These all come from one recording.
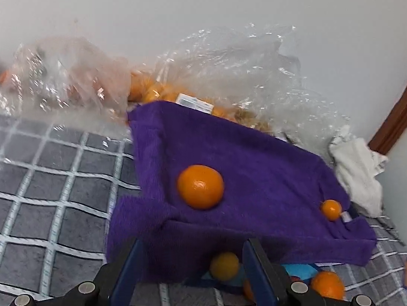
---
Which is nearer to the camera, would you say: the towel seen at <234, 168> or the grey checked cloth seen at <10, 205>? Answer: The grey checked cloth.
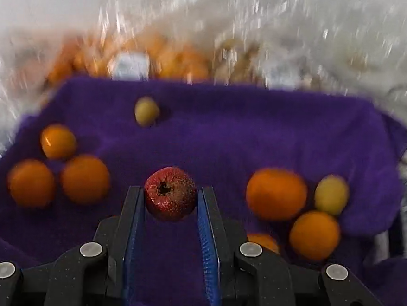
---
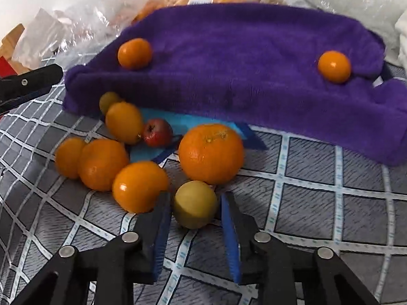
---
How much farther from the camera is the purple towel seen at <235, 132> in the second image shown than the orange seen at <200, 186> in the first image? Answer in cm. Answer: 5.7cm.
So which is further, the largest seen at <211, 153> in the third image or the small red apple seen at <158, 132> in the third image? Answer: The small red apple.
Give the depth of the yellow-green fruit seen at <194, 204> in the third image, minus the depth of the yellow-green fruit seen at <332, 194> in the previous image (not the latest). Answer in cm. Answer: -5.9cm.
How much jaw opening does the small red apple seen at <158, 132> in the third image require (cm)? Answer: Around 2.3cm.
